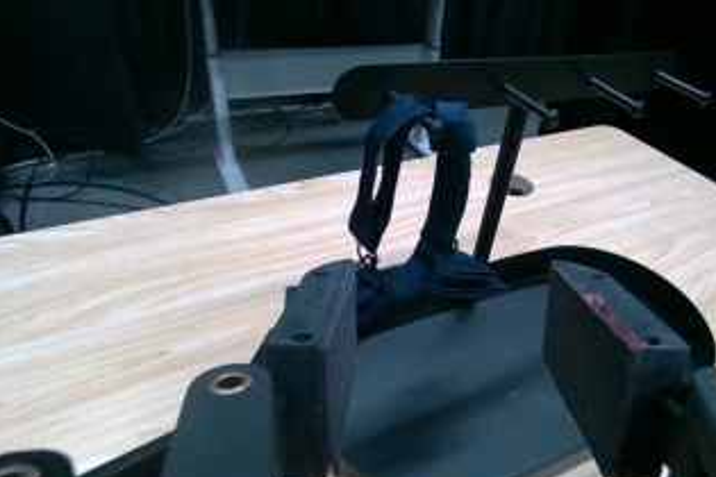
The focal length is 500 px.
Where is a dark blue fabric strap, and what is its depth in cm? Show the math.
Position in the image: (442, 273)
Endpoints: (351, 216), (467, 194)
Size in pixels = sqrt((467 - 351)**2 + (216 - 194)**2) = 118 px
Physical size ~ 5.7 cm
Depth = focal length * physical size / size in pixels = 500 * 5.7 / 118 = 24.2 cm
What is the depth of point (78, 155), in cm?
169.5
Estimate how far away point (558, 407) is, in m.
0.33
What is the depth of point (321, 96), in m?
2.08
